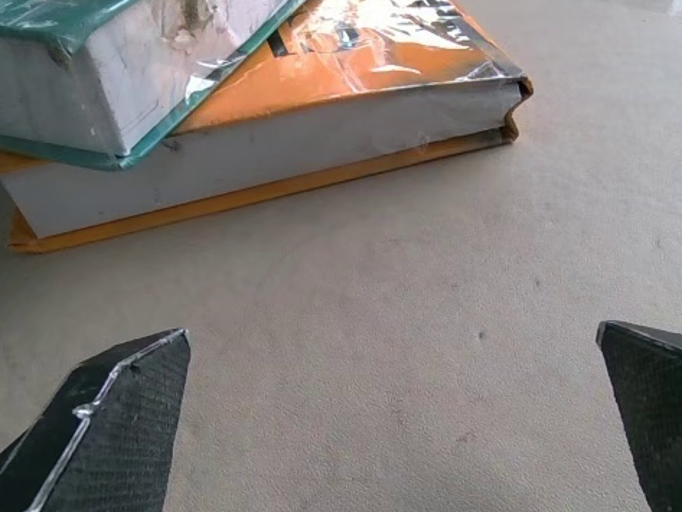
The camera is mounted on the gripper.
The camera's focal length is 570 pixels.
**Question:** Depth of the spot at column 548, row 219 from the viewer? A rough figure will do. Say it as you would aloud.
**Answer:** One hundred sixty-five millimetres.

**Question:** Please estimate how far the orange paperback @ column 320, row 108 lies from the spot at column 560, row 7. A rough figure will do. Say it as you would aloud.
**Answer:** One hundred sixty-four millimetres.

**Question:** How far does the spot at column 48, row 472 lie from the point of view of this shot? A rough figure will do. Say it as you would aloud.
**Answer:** Fifty-nine millimetres.

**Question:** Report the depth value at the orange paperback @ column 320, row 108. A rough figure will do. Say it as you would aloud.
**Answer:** One hundred fifty-nine millimetres.

